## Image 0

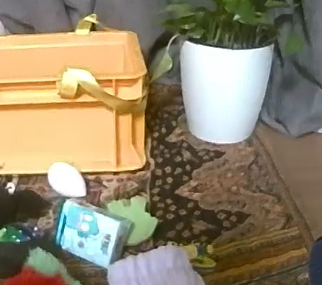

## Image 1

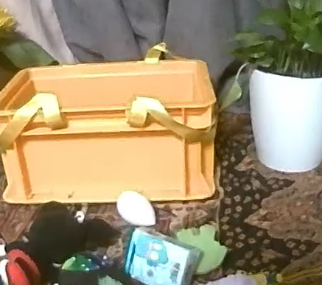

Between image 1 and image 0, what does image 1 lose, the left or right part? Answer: Right.
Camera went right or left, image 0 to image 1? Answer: Left.
